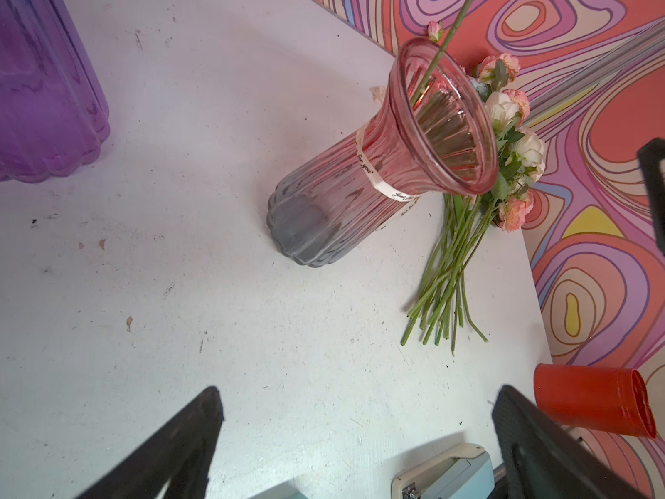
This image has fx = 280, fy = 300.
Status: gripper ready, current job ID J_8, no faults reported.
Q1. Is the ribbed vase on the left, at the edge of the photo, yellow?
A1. No, the ribbed vase at the left edge is purple.

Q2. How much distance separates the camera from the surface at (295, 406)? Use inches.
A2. 11.4

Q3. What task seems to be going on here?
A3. Arranging flowers in a vase

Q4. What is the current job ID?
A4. The job ID is J_8.

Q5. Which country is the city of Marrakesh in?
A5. Marrakesh is in Morocco.

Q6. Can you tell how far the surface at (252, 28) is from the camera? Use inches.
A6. 14.8

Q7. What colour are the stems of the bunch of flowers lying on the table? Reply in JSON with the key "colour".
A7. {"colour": "green"}

